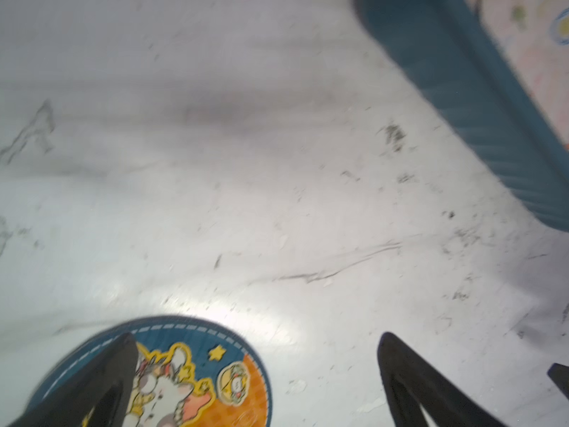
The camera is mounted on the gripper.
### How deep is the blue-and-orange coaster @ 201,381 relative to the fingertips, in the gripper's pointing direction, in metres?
0.046 metres

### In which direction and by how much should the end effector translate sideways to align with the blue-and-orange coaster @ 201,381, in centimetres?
left by 4.7 centimetres

